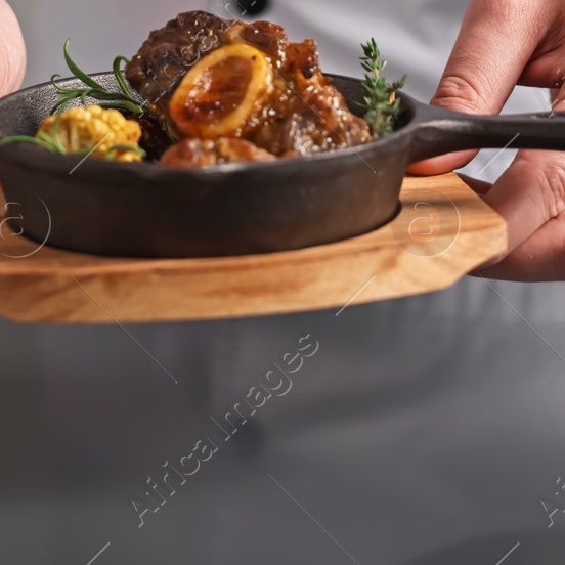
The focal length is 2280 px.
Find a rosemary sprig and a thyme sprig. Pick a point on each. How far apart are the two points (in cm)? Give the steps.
Rosemary sprig: pixel (97, 89), depth ≈ 93.8 cm
Thyme sprig: pixel (379, 92), depth ≈ 89.6 cm
Difference across the image ≈ 11.3 cm
Depth difference = 93.8 - 89.6 = 4.2 cm
Straight-line distance = sqrt(difference across the image^2 + depth difference^2) = sqrt(11.3^2 + 4.2^2) = 12.1 cm
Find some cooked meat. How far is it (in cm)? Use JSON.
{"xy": [243, 87], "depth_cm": 87.9}
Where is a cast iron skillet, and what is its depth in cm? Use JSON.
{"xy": [258, 185], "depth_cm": 80.3}
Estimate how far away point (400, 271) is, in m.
0.82
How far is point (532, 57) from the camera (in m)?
0.97
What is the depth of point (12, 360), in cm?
94.9
